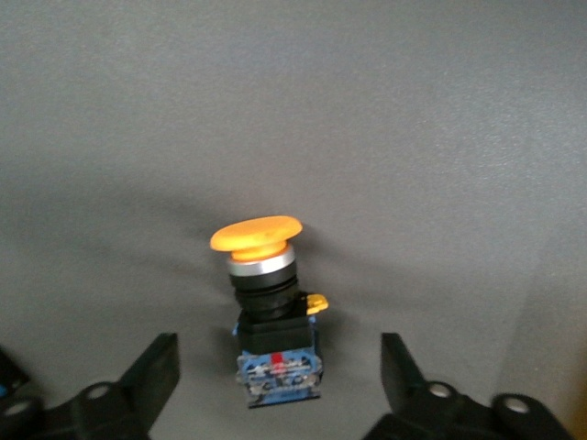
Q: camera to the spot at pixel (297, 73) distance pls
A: Roughly 164 mm.
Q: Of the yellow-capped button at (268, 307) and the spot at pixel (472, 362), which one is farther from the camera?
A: The spot at pixel (472, 362).
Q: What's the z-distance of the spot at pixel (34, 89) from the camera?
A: Roughly 166 mm.
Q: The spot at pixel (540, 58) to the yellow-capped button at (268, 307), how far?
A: Roughly 168 mm.
